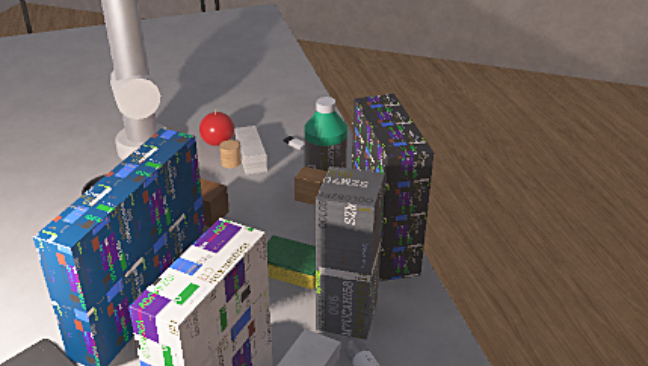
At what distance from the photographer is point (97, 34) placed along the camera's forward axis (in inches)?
71.27

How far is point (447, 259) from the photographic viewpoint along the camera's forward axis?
242.0cm

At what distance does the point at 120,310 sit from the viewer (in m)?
0.895

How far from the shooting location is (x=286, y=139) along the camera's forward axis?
4.428 feet

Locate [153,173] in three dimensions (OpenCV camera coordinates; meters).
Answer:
(-0.214, -0.013, 0.904)

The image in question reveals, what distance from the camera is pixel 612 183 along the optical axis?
2786 millimetres

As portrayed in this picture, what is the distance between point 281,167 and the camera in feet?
4.227

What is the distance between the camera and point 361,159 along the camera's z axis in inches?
41.64

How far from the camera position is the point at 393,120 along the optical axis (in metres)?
1.007

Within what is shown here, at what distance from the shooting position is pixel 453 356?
92.5 cm
